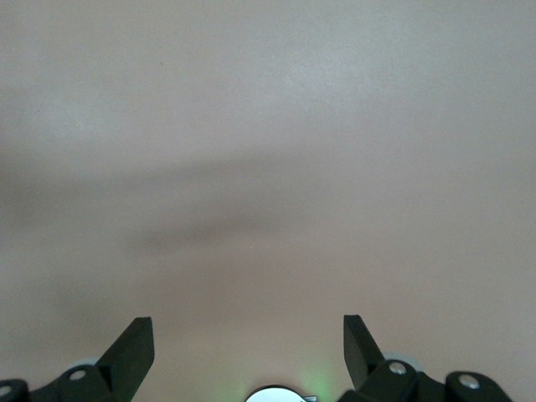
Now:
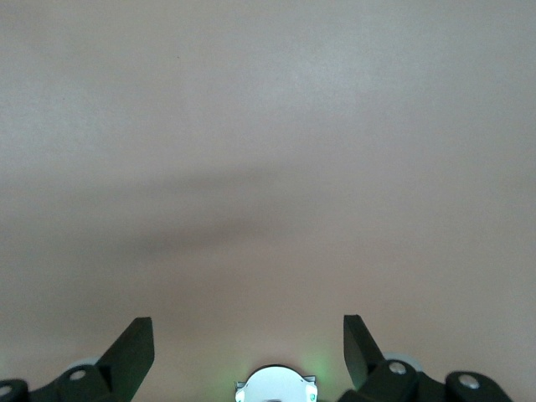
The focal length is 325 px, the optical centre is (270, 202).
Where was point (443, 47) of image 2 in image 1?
[449, 47]
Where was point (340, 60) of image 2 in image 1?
[338, 63]
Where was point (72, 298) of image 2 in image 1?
[58, 320]
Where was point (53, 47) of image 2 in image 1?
[25, 54]
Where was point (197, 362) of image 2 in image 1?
[192, 383]
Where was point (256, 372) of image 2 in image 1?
[254, 394]
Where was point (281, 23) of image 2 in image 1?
[273, 25]
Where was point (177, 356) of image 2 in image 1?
[171, 377]
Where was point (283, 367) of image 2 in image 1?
[282, 388]
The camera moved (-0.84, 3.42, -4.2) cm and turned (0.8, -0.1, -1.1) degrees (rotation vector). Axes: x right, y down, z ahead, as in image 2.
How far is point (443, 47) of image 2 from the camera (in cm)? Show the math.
In image 1: (449, 47)
Lens distortion: small
Without the rotation = (449, 47) rotated by (-0.8, 0.1, 1.1) degrees = (451, 56)
Disparity in y = 56 - 47 = 9 px, too small to triangulate
Depth by eye ≈ 56.0 cm
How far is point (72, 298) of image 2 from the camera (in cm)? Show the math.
In image 1: (58, 320)
Lens distortion: small
Without the rotation = (58, 320) rotated by (-0.8, 0.1, 1.1) degrees = (55, 321)
Disparity in y = 321 - 298 = 23 px
Pixels from centre = 321 - 202 = 119 px
Depth = (focal length × move down - pixels from centre × move ahead) / disparity = (325 × 3.42 - 119 × (-4.2)) / 23 = (1111.5 - (-499.8)) / 23 = 1611.3 / 23 = 70.1 cm
